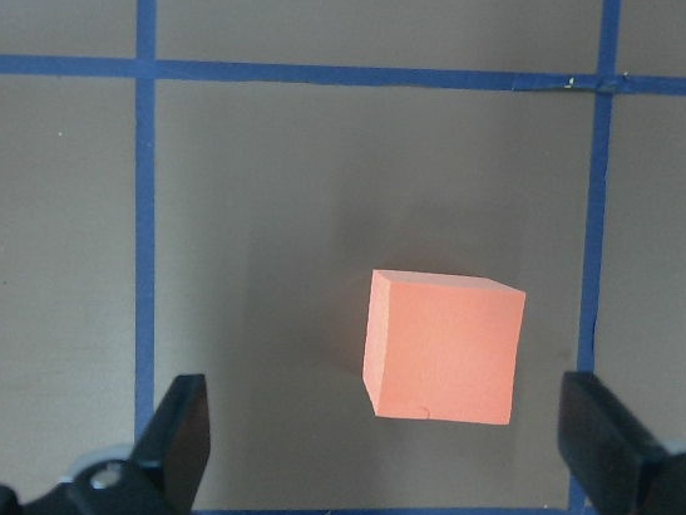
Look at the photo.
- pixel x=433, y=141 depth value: 12.3 inches
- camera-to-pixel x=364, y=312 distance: 12.5 inches
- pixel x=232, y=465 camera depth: 12.6 inches
